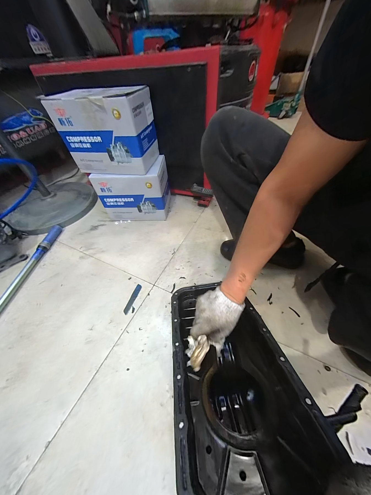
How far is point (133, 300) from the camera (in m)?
0.514
